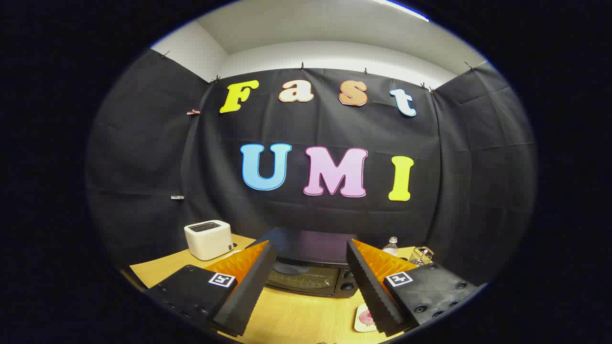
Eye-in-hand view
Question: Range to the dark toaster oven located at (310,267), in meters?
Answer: 0.328

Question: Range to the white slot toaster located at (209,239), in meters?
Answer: 0.487

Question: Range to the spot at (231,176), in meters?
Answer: 0.913

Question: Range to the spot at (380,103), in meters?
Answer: 0.900

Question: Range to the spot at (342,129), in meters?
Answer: 0.898

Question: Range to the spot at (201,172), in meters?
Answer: 0.937

